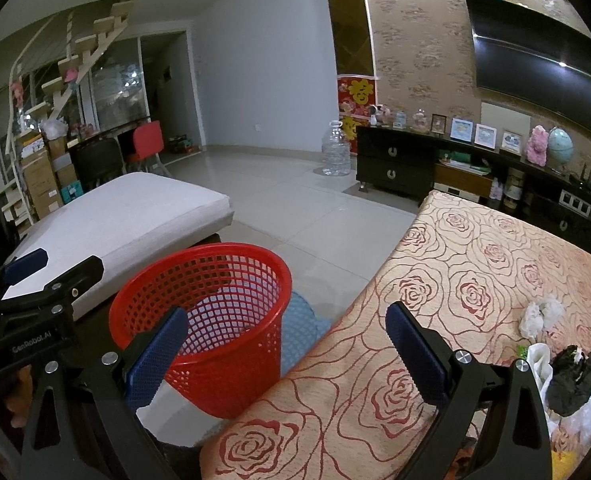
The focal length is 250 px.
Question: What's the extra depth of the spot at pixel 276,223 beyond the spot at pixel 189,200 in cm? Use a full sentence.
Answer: The camera's distance to the spot at pixel 276,223 is greater than its distance to the spot at pixel 189,200 by 76.0 cm.

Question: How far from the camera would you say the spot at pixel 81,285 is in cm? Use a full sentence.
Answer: The camera sees the spot at pixel 81,285 at a depth of 11.0 cm.

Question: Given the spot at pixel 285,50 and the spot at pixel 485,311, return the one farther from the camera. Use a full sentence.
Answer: Comparing the spot at pixel 285,50 with the spot at pixel 485,311, the object at greater depth is the spot at pixel 285,50.

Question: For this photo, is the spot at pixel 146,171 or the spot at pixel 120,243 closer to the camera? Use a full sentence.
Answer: Between the spot at pixel 146,171 and the spot at pixel 120,243, the lens is nearest to the spot at pixel 120,243.

